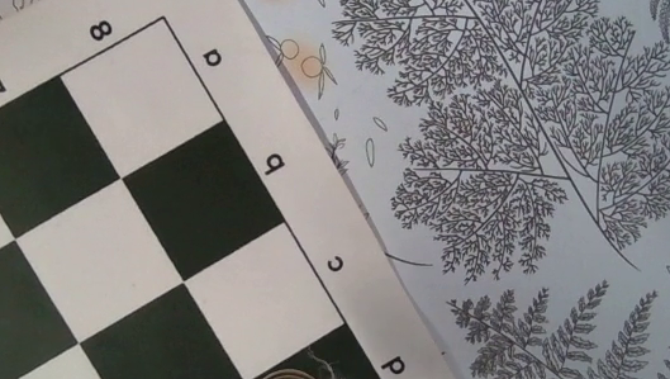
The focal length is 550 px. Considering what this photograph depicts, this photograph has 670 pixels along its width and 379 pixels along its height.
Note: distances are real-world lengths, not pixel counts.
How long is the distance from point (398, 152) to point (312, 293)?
2.08 inches

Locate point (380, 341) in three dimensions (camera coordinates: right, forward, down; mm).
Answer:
(14, 173, 49)

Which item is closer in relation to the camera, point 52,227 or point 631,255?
point 52,227

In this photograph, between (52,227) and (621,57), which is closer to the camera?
(52,227)

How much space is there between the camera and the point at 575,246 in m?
0.187

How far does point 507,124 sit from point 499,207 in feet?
0.089

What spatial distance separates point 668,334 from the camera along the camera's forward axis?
191 millimetres

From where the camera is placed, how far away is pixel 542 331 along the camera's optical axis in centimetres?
18.4

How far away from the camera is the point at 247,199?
169 mm

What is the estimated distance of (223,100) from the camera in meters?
0.170

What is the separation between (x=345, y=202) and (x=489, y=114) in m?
0.056

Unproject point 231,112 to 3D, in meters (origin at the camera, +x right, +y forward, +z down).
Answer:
(-0.033, 0.170, -0.024)

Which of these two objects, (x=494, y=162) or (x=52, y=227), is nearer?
(x=52, y=227)

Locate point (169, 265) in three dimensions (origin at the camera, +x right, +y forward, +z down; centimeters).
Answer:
(-5.1, 16.3, 2.3)

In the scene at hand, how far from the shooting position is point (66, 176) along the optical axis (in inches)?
6.30

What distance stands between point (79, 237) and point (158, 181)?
0.097ft

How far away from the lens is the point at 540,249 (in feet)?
0.608

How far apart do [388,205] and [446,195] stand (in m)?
0.020

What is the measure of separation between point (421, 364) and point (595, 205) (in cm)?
7.9

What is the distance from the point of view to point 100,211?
0.528 feet

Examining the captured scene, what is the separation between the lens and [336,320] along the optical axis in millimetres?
171
